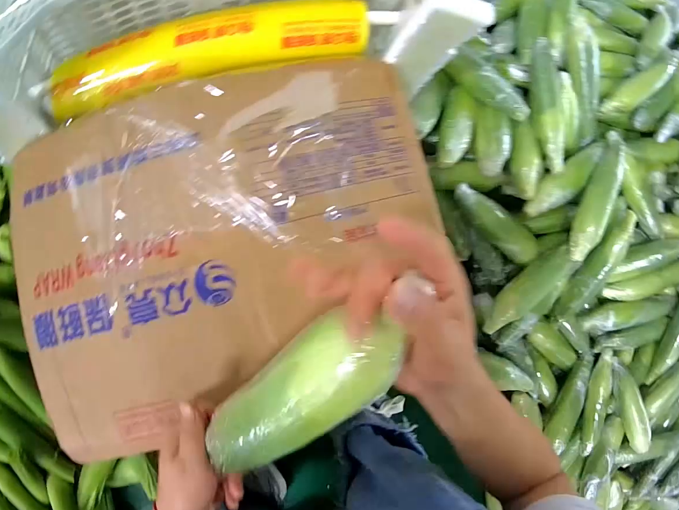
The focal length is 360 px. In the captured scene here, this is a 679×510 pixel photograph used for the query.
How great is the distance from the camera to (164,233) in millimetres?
310

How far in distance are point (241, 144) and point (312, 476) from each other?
1.756 feet

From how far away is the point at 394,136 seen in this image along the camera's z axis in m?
0.37

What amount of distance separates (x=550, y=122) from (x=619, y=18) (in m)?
0.39

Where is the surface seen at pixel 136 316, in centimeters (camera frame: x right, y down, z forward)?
(-19.4, 5.6, 29.3)

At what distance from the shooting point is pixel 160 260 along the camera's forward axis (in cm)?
30.6

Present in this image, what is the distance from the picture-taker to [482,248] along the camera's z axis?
57.6 cm

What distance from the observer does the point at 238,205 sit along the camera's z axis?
324 millimetres

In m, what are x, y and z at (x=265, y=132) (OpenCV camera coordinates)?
(-0.078, -0.119, 0.340)

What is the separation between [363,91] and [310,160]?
10.3cm

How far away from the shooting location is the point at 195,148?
1.052ft

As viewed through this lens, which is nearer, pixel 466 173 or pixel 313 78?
pixel 313 78

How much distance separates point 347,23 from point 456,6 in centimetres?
15.1

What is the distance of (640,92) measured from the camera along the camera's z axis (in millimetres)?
452

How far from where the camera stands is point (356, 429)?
346 millimetres

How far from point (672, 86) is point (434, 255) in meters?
0.76

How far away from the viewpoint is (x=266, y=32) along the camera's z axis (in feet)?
1.13

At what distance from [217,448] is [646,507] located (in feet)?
3.69

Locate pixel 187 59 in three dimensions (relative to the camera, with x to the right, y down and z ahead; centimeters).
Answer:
(-18.3, -20.7, 33.1)
